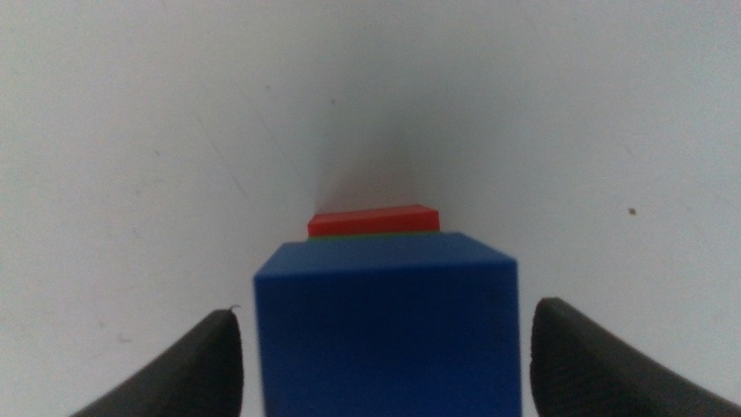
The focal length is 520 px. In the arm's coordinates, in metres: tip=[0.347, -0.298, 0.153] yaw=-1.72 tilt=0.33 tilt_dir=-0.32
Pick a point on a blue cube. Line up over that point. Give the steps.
Blue cube: pixel (389, 328)
Spot straight below the gripper: (391, 333)
Error right in the image ≈ 0.000 m
Error up in the image ≈ 0.001 m
Image right, in the arm's axes = (cos(yaw), sin(yaw)) = (cos(-1.72), sin(-1.72)) = (-0.149, -0.989)
Image up, in the arm's axes = (-sin(yaw), cos(yaw)) = (0.989, -0.149)
Move = error right · image right + error up · image up = 0.000 · (-0.149, -0.989) + 0.001 · (0.989, -0.149) = (0.001, 0.000) m
New position = tip + move = (0.347, -0.298) + (0.001, 0.000) = (0.348, -0.298) m
Length of the move = √(0.001² + 0.000²) = 0.001 m
Lined up already (within 0.02 m)? 0.001 < 0.02, so yes
